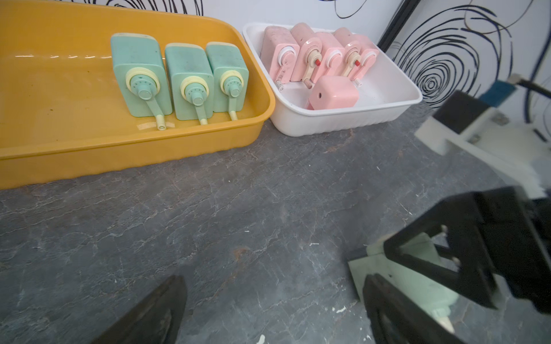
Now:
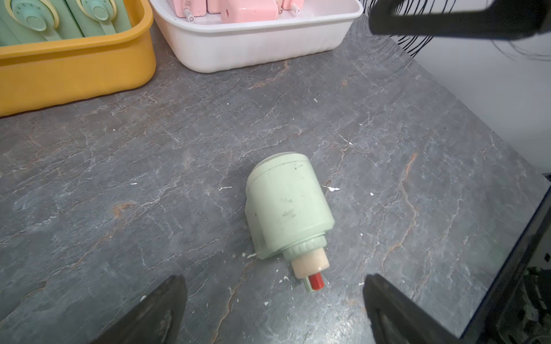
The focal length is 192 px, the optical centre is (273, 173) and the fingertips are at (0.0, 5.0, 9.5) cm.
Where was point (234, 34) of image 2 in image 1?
[325, 115]
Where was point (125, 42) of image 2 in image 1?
[256, 123]
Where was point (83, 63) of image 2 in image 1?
[226, 135]
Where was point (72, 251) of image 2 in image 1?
[208, 286]
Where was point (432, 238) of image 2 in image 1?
[490, 318]
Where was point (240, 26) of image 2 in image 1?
[333, 112]
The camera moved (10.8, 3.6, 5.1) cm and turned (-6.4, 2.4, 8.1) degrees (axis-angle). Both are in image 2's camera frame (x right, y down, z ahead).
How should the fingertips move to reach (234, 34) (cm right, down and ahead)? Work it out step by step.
Match in image 1: (325, 115)
Lens distortion: small
Corrected for the turn = (325, 115) rotated by (6.4, -2.4, -8.1) degrees = (308, 85)
Shift in x = 308 − 234 = 74 px
Pixels from centre = 308 − 273 = 35 px
Depth = (focal length × move right − pixels from centre × move ahead) / shift = (192 × 10.8 − 35 × 5.1) / 74 = (2073.6 − 178.5) / 74 = 1895.1 / 74 = 25.6 cm
Right of the camera ≈ -5.2 cm
Down from the camera ≈ -17.4 cm
From the fingertips = (right, down, depth) − fingertips = (-5.2, -17.4, 25.6) − (0.0, 5.0, 9.5) = (-5.2, -22.4, 16.1) cm
Between the fingers? no
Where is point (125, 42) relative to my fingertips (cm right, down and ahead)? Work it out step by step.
Match in image 1: (256, 123)
Lens distortion: small
Corrected for the turn = (256, 123) rotated by (6.4, -2.4, -8.1) degrees = (238, 103)
Shift in x = 238 − 125 = 113 px
Pixels from centre = 238 − 273 = -35 px
Depth = (focal length × move right − pixels from centre × move ahead) / shift = (192 × 10.8 − (-35) × 5.1) / 113 = (2073.6 − (-178.5)) / 113 = 2252.1 / 113 = 19.9 cm
Right of the camera ≈ -15.3 cm
Down from the camera ≈ -12.8 cm
From the fingertips = (right, down, depth) − fingertips = (-15.3, -12.8, 19.9) − (0.0, 5.0, 9.5) = (-15.3, -17.8, 10.4) cm
Between the fingers? no
